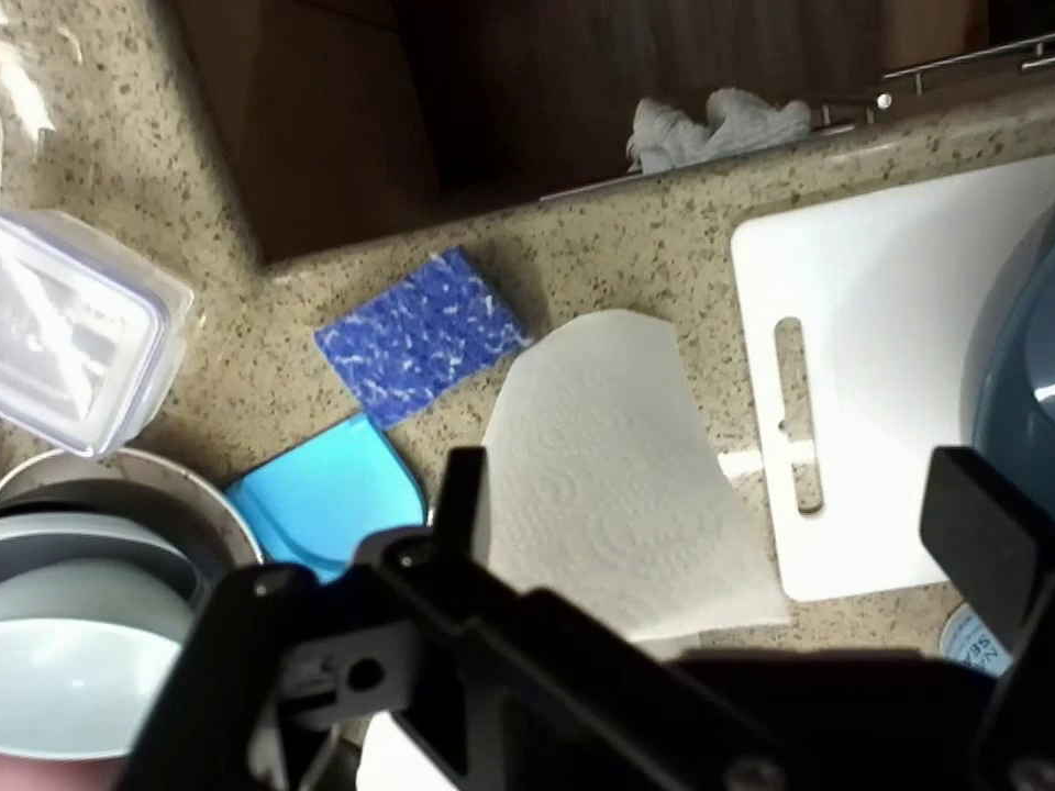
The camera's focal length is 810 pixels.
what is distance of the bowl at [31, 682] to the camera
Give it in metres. Approximately 0.450 metres
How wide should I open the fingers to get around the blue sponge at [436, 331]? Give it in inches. Approximately 2.5 inches
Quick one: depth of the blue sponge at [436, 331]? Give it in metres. Approximately 0.443 metres
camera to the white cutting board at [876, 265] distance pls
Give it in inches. Approximately 17.3 inches
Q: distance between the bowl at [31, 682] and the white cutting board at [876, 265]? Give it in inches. Approximately 20.6 inches
